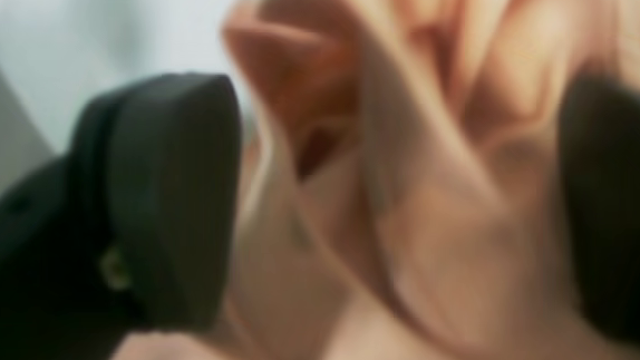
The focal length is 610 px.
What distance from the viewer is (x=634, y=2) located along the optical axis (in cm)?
12.2

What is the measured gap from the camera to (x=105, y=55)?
22.0cm

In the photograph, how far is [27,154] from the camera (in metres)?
0.24

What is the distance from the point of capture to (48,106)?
0.23m

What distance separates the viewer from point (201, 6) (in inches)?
7.72

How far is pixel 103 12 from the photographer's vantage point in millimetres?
220
